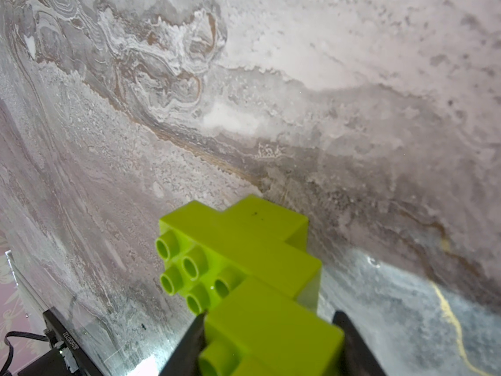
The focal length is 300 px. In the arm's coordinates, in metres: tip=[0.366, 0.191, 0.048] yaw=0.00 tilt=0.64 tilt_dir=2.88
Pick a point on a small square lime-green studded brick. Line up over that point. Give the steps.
Small square lime-green studded brick: pixel (259, 325)
Spot straight below the gripper: (323, 265)
Error right in the image ≈ 0.006 m (measured parallel to the ground, though from here the point appears left of the landing spot)
Error up in the image ≈ 0.016 m (measured parallel to the ground, though from here the point appears below the landing spot)
Image right, in the arm's axes = (cos(yaw), sin(yaw)) = (cos(0.00), sin(0.00)) = (1.000, 0.000)
Image up, in the arm's axes = (-sin(yaw), cos(yaw)) = (0.000, 1.000)
Move = error right * image right + error up * image up = 0.006 * (1.000, 0.000) + 0.016 * (0.000, 1.000) = (0.006, 0.016) m
Goal = tip + move = (0.366, 0.191) + (0.006, 0.016) = (0.372, 0.207) m
Distance to move = sqrt(0.006^2 + 0.016^2) = 0.017 m
Already lined up (within 0.02 m)? 0.017 < 0.02, so yes
